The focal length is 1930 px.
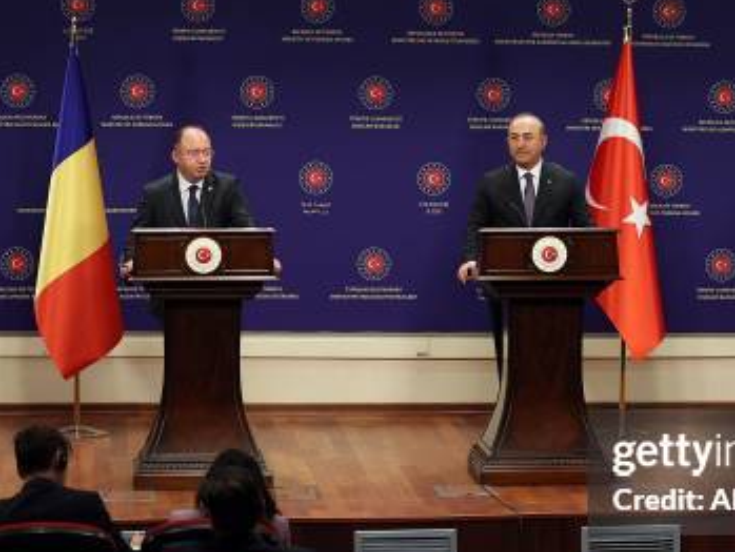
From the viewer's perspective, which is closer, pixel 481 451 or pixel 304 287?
pixel 481 451

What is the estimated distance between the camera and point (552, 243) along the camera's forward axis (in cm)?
844

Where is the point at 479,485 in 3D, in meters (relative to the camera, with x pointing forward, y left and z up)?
(8.61, -0.50, -0.94)

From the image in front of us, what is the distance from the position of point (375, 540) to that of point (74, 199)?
2.93 metres

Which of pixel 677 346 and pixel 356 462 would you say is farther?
pixel 677 346

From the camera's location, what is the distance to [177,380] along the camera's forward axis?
27.6ft

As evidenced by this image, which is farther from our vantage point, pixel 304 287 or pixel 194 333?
pixel 304 287

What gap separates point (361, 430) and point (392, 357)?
67 cm

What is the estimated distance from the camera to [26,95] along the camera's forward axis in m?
10.6

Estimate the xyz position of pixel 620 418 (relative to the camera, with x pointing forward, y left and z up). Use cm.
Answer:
(1026, -135, -76)

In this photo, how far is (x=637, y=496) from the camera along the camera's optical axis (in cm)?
844

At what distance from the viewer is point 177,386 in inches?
331

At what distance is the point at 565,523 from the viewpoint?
26.0 feet

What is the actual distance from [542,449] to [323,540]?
1.24 metres

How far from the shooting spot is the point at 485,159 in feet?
35.4

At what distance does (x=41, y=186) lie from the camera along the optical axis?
10.7 metres

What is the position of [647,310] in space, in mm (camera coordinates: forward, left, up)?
(10253, -1496, -185)

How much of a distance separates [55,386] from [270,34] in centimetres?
227

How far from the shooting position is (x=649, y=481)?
359 inches

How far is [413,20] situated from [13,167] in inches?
92.1

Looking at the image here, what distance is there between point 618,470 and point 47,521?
409cm
